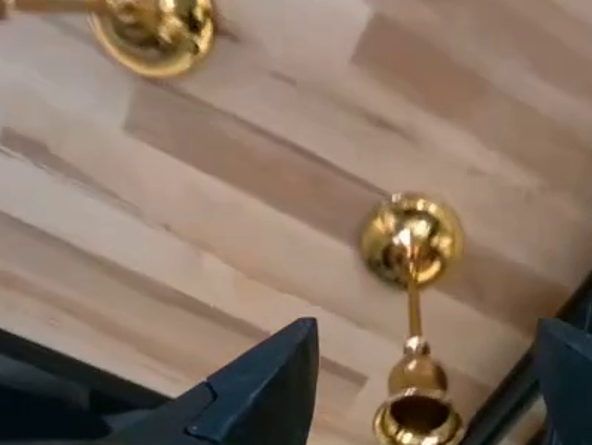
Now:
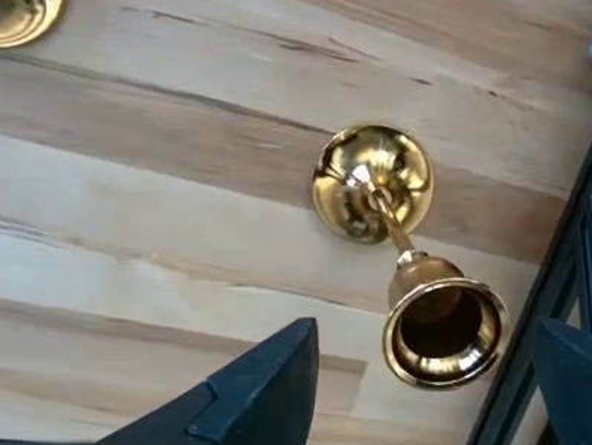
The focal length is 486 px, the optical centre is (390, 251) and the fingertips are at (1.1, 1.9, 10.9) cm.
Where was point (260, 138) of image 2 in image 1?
[330, 185]
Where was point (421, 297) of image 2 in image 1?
[408, 397]
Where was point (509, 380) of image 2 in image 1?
[486, 420]
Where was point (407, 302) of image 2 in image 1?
[399, 398]
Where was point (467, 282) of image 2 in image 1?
[442, 399]
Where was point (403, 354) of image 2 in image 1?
[386, 427]
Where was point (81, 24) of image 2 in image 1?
[214, 72]
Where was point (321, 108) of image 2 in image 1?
[386, 173]
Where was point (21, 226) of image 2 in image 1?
[129, 206]
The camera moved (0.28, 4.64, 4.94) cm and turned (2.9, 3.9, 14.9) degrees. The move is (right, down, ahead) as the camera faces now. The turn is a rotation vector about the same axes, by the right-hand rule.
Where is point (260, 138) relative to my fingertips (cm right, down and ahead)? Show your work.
Same point in image 1: (330, 185)
Lens distortion: small
Corrected for the turn = (330, 185) rotated by (-2.9, -3.9, -14.9) degrees = (285, 231)
Shift in y = 231 - 138 = 93 px
Pixels from centre = 231 - 251 = -20 px
Depth = (focal length × move down - pixels from centre × move ahead) / shift = (486 × 4.64 - (-20) × 4.94) / 93 = (2255.04 - (-98.8)) / 93 = 2353.84 / 93 = 25.3 cm
Right of the camera = (x - centre x) × depth / focal length = (260 - 390) × 25.3 / 486 = -6.8 cm
Down from the camera = (y - centre y) × depth / focal length = (138 - 251) × 25.3 / 486 = -5.9 cm
Offset = (right, down, depth) - fingertips = (-6.8, -5.9, 25.3) - (1.1, 1.9, 10.9) = (-7.9, -7.8, 14.4) cm
Is that point where the fingertips would close? no
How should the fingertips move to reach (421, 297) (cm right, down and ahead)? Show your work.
Same point in image 1: (408, 397)
Lens distortion: small
Corrected for the turn = (408, 397) rotated by (-2.9, -3.9, -14.9) degrees = (416, 418)
Shift in y = 418 - 297 = 121 px
Pixels from centre = 418 - 251 = 167 px
Depth = (focal length × move down - pixels from centre × move ahead) / shift = (486 × 4.64 - 167 × 4.94) / 121 = (2255.04 - 824.98) / 121 = 1430.06 / 121 = 11.8 cm
Right of the camera = (x - centre x) × depth / focal length = (421 - 390) × 11.8 / 486 = 0.8 cm
Down from the camera = (y - centre y) × depth / focal length = (297 - 251) × 11.8 / 486 = 1.1 cm
Offset = (right, down, depth) - fingertips = (0.8, 1.1, 11.8) - (1.1, 1.9, 10.9) = (-0.3, -0.8, 0.9) cm
Is that point where the fingertips would close? maybe
